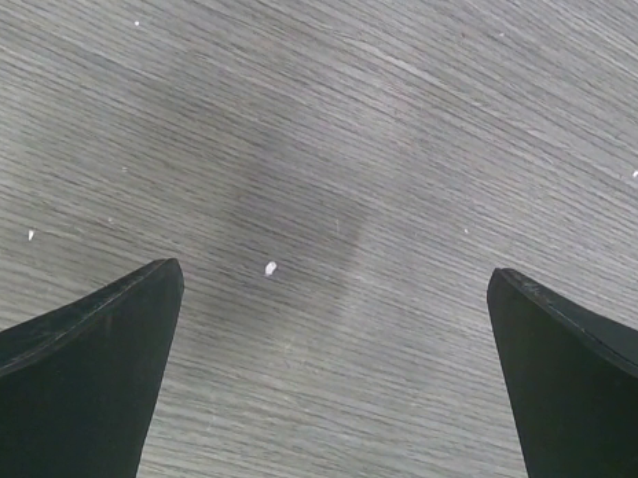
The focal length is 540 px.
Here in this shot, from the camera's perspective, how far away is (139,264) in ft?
0.621

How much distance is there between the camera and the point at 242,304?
20.0 centimetres

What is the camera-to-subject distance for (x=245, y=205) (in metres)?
0.196

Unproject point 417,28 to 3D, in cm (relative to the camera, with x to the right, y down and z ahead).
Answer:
(3.8, -8.2, 20.4)

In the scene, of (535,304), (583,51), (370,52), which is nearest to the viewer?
(535,304)

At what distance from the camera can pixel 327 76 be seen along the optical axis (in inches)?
7.78

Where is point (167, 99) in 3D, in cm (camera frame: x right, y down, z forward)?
(-5.2, -4.8, 18.5)

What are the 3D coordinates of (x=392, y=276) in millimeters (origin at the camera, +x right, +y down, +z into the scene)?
(29, 15, 214)

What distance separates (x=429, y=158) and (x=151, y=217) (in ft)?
0.352

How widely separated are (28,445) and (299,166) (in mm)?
135

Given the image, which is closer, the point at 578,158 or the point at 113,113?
the point at 113,113

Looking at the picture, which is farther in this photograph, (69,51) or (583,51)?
(583,51)

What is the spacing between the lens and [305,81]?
0.196m

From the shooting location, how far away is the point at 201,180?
19.1 cm

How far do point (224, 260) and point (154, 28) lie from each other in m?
0.083

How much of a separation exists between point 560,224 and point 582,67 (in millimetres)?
69

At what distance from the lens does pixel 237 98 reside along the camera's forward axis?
0.625ft

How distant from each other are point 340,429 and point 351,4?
164mm

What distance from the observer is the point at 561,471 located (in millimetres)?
101

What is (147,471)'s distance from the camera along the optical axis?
0.652ft

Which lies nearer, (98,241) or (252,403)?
(98,241)

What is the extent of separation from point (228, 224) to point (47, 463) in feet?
0.379

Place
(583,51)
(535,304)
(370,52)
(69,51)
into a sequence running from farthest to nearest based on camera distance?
(583,51) → (370,52) → (69,51) → (535,304)
